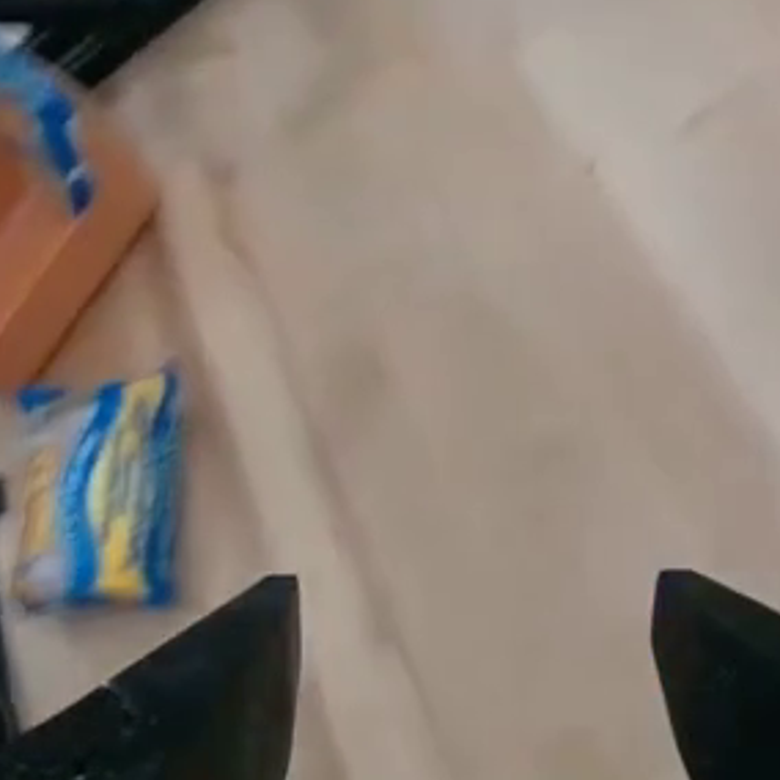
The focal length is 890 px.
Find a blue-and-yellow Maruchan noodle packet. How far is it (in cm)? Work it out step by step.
Location: (100, 482)
Edges: (93, 602), (102, 388)
Size in the image = sqrt((102 - 93)^2 + (602 - 388)^2) = 214 px
True size ≈ 12.2 cm
Depth = focal length * true size / size in the image = 890 * 12.2 / 214 = 50.7 cm
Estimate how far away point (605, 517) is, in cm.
38.8
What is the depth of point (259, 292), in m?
0.513
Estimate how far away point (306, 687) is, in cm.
42.9
